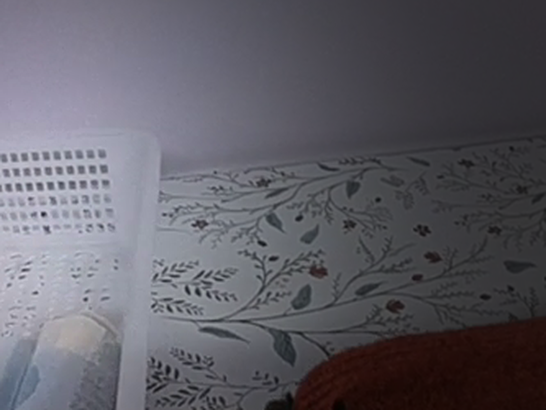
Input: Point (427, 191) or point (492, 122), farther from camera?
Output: point (492, 122)
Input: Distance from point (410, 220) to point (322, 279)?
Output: approx. 12.2 centimetres
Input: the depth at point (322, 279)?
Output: approx. 47.3 centimetres
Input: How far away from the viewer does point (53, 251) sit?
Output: approx. 49.3 centimetres
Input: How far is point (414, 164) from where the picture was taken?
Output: approx. 61.8 centimetres
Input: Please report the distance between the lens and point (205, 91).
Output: approx. 57.4 centimetres
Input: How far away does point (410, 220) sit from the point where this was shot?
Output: approx. 53.6 centimetres
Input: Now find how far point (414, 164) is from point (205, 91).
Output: approx. 24.6 centimetres
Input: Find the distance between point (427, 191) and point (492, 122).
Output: approx. 17.5 centimetres
